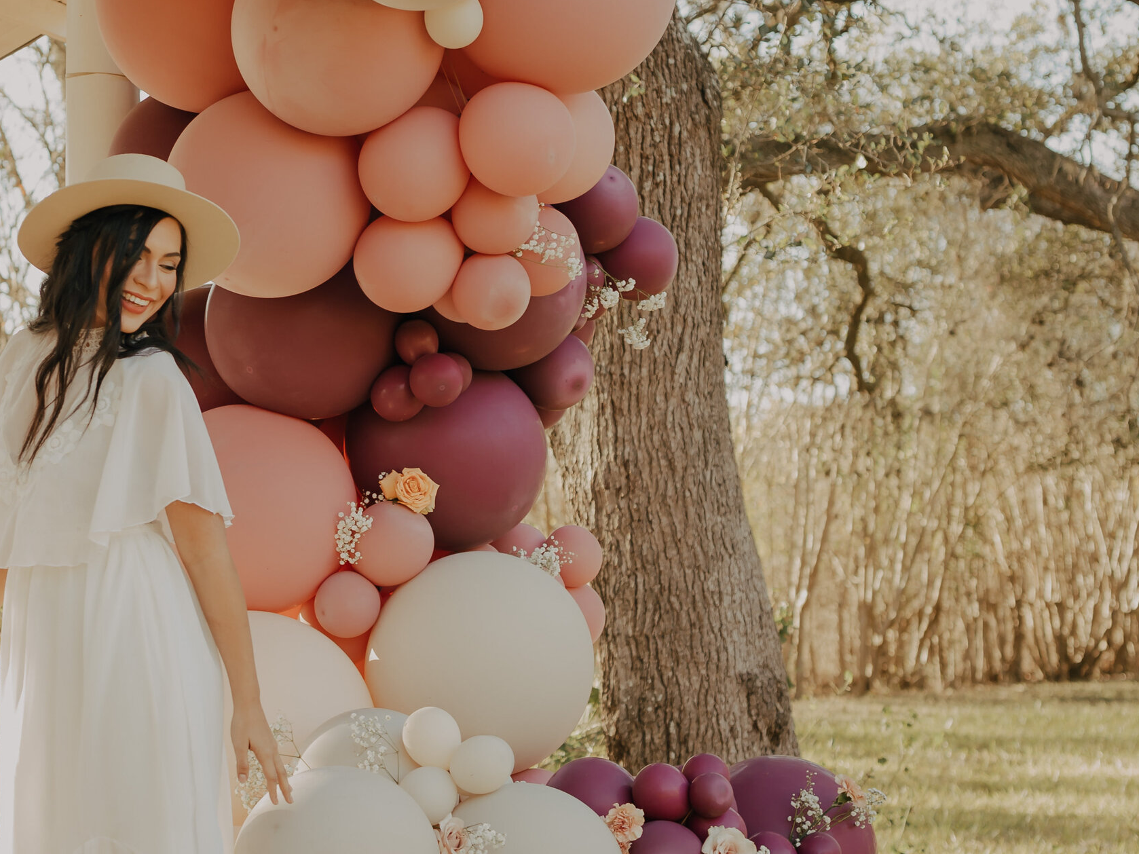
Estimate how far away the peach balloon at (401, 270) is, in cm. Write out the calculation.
Edge pixels: (352, 260), (462, 260)
True size: about 18.2 cm
Size in the image = 462 - 352 = 110 px
Focal length: about 2130 px
Depth = focal length * true size / size in the image = 2130 * 18.2 / 110 = 352.4 cm
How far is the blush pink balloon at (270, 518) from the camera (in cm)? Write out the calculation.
Edge pixels: (246, 404), (287, 606)
True size: about 34.5 cm
Size in the image = sqrt((287 - 246)^2 + (606 - 404)^2) = 206 px
Depth = focal length * true size / size in the image = 2130 * 34.5 / 206 = 356.7 cm
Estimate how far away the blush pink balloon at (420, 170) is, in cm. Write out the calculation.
Edge pixels: (418, 104), (418, 222)
True size: about 19.1 cm
Size in the image = 222 - 104 = 118 px
Depth = focal length * true size / size in the image = 2130 * 19.1 / 118 = 344.8 cm
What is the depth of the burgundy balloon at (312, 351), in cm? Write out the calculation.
Edge pixels: (204, 330), (395, 330)
True size: about 32.3 cm
Size in the image = 395 - 204 = 191 px
Depth = focal length * true size / size in the image = 2130 * 32.3 / 191 = 360.2 cm
